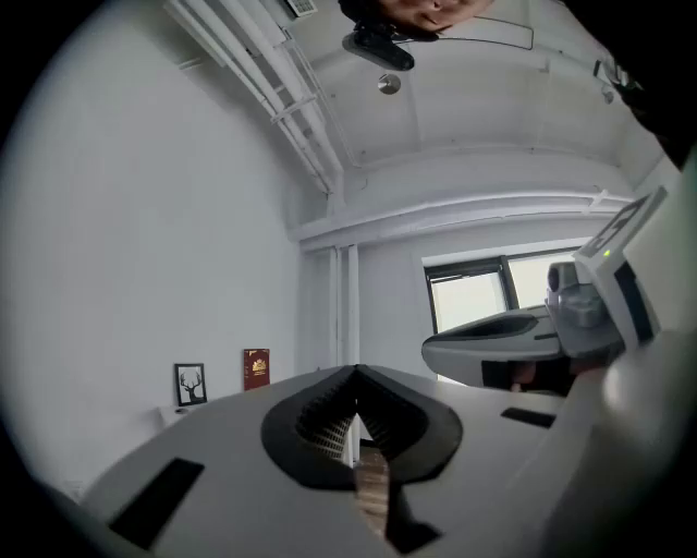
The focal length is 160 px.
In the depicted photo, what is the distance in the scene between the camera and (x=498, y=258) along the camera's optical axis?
144.3 centimetres

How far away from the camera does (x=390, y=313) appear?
4.738ft

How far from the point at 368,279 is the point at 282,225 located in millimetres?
975

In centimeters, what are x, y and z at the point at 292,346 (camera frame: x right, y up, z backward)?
(-50.4, -56.4, -133.0)

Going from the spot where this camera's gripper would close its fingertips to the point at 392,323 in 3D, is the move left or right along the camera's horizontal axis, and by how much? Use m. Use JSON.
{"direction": "right", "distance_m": 0.364}

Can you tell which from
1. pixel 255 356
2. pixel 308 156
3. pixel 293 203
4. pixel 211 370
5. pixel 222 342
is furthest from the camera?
pixel 293 203

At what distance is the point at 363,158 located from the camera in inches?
74.47

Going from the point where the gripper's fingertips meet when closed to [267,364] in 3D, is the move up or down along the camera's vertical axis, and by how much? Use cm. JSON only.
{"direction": "down", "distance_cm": 51.5}

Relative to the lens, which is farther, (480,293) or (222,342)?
(480,293)

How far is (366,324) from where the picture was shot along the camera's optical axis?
4.856ft

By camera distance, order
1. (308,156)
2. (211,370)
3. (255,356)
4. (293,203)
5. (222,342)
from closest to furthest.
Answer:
(211,370) < (222,342) < (255,356) < (308,156) < (293,203)

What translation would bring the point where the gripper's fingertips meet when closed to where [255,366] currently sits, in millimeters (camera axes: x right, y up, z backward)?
(-611, -490, -780)

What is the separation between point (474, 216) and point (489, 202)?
0.19m

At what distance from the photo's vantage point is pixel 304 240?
5.444 feet

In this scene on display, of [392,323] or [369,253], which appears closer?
[392,323]

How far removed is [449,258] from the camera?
149.9 centimetres

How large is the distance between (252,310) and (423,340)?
53.18 inches

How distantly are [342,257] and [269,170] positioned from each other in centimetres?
111.4

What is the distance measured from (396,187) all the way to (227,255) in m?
1.70

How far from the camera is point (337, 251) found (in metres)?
1.63

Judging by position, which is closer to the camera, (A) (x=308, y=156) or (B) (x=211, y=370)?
(B) (x=211, y=370)

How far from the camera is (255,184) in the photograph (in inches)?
44.52

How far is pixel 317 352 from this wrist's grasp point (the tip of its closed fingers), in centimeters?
169.2

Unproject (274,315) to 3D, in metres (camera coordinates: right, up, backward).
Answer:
(-0.592, -0.270, -1.209)

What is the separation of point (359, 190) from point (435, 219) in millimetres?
965

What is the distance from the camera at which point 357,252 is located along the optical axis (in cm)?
172.5

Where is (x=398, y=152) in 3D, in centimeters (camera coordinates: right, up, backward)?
(61.7, 168.3, -178.0)
